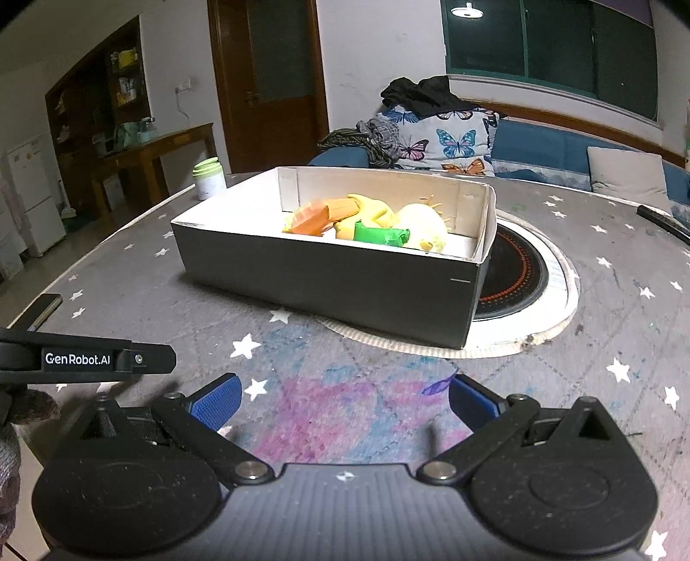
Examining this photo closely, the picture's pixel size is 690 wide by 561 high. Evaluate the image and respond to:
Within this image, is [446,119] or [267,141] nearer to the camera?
[446,119]

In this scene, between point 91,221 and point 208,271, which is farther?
point 91,221

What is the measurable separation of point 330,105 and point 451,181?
1.918m

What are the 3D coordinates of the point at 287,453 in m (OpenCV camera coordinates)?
(-0.032, 0.086, 0.163)

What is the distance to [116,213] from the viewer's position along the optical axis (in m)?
3.022

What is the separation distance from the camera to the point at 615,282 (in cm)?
25.8

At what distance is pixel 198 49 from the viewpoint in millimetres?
1729

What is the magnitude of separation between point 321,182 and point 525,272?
26.7cm

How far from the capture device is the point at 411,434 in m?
0.167

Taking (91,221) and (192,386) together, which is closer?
(192,386)

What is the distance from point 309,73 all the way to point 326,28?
15.45 inches

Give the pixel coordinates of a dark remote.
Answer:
(662, 222)

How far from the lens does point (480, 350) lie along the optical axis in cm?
21.2

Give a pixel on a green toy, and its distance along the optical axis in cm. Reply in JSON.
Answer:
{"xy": [380, 235], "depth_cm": 24.1}

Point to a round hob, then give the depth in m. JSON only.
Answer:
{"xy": [518, 276], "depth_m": 0.286}

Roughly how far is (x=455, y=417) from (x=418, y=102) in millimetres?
1737

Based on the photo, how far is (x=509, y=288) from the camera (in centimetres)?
27.1

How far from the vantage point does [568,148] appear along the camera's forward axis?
1416 mm

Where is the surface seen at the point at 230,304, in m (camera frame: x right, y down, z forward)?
(-0.104, 0.005, 0.281)

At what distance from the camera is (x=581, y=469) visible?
4.4 centimetres

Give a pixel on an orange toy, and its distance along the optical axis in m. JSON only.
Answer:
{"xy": [319, 216], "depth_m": 0.274}
